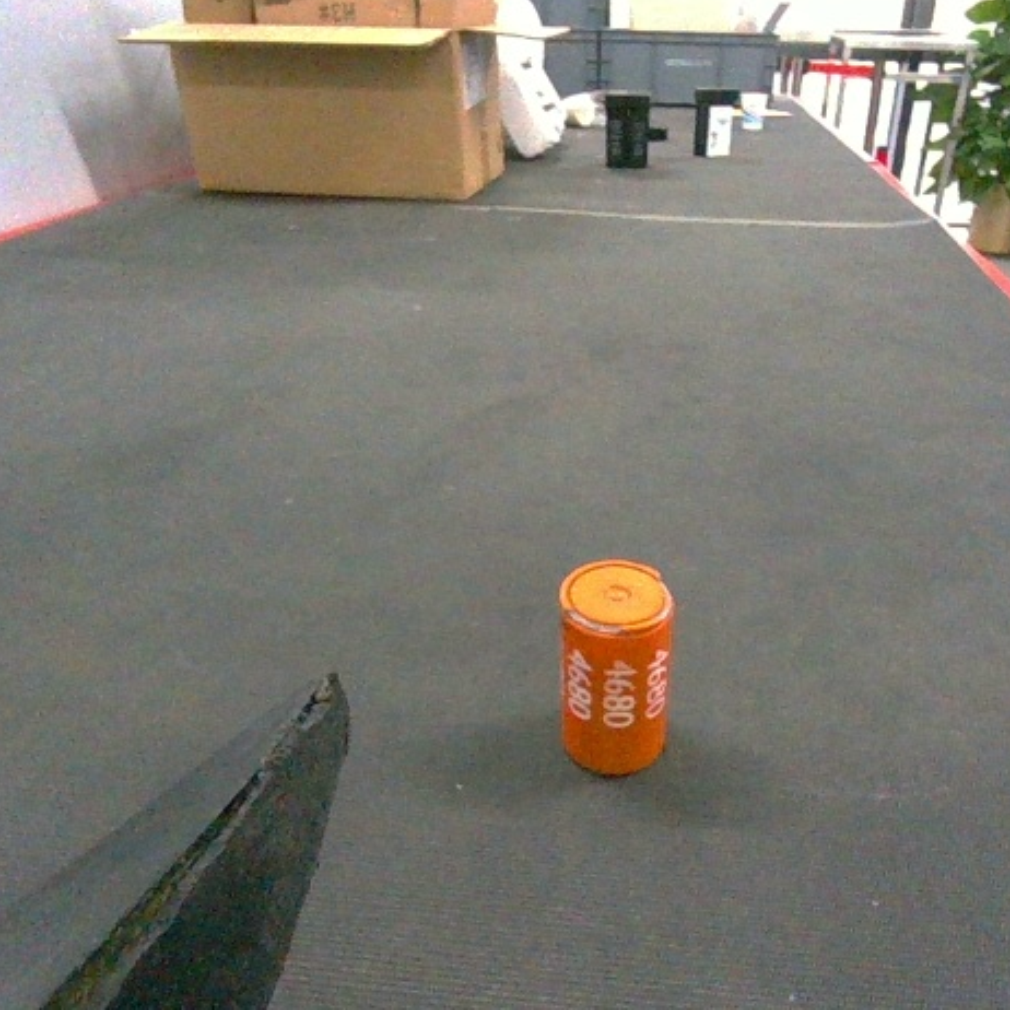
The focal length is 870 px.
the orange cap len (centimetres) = 9.0
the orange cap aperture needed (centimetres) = 4.3
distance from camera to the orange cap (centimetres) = 33.6
